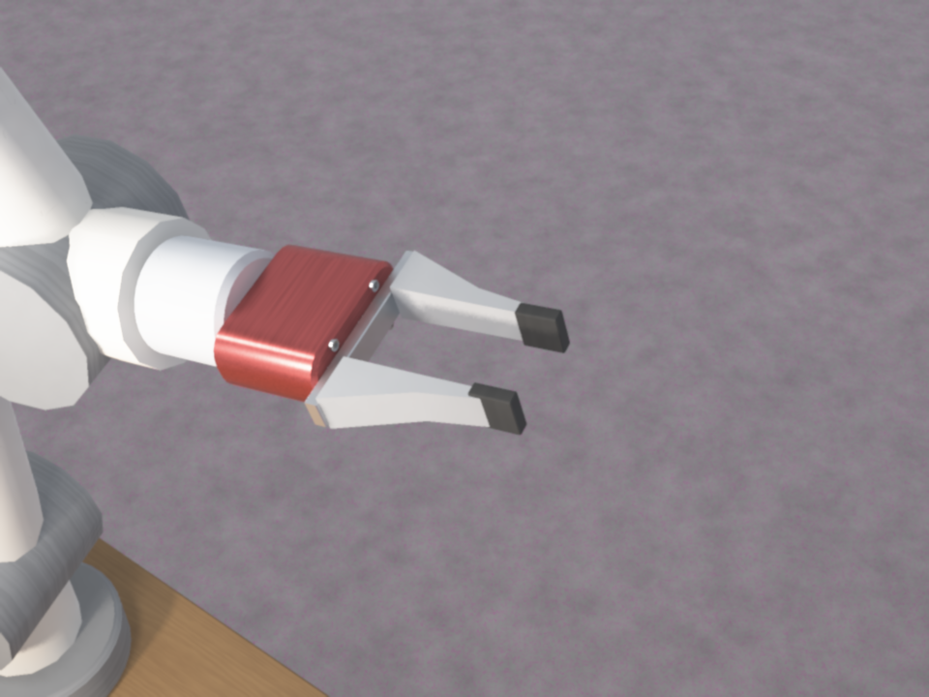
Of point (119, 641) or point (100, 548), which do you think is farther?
point (100, 548)

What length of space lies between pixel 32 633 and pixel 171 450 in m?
1.48

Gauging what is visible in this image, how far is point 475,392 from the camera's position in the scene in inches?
18.08

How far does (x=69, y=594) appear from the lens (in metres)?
0.76

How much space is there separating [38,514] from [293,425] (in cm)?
152.7

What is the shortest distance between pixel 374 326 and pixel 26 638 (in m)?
0.35

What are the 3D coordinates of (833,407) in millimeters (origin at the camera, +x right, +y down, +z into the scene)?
(667, 106, 2228)

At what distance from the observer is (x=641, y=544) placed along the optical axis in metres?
2.02

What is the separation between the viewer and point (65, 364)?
552 mm

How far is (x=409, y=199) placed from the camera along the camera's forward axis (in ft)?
8.93

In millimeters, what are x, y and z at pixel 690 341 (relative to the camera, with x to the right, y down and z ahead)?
(433, -14, 2365)

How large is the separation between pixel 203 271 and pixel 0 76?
11.7 centimetres

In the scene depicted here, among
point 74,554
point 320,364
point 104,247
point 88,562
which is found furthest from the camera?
point 88,562

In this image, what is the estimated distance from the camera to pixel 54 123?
2.99 m

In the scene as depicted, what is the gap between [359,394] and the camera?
18.65 inches

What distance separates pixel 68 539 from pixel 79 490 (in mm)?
30

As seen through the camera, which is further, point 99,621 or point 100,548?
point 100,548

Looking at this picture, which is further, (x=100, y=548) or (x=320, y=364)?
(x=100, y=548)

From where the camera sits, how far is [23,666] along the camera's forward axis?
2.474 ft

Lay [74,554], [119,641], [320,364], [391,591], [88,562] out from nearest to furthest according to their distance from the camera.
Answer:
[320,364], [74,554], [119,641], [88,562], [391,591]

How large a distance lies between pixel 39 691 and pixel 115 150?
0.36m

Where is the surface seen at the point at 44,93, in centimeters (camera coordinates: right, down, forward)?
(-105.3, -63.9, 308.9)

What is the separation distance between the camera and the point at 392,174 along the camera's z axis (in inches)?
109.93
